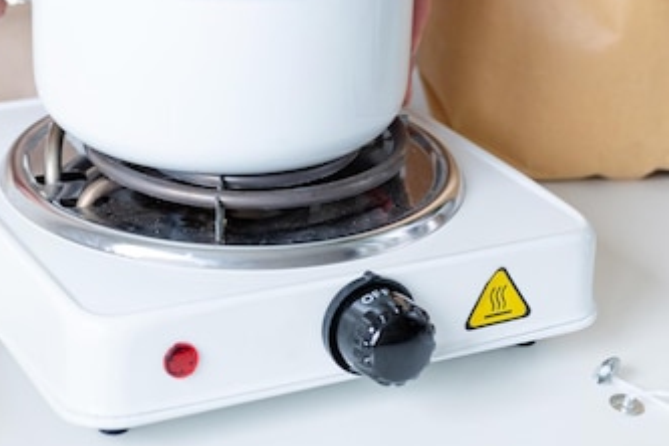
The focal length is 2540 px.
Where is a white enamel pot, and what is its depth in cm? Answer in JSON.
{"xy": [219, 21], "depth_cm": 94.6}
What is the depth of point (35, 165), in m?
1.07
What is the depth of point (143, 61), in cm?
96.0
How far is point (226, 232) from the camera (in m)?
1.00
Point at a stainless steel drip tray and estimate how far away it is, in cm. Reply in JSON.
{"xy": [238, 207], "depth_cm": 100.1}
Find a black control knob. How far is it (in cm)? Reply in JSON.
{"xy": [378, 330], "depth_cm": 93.9}
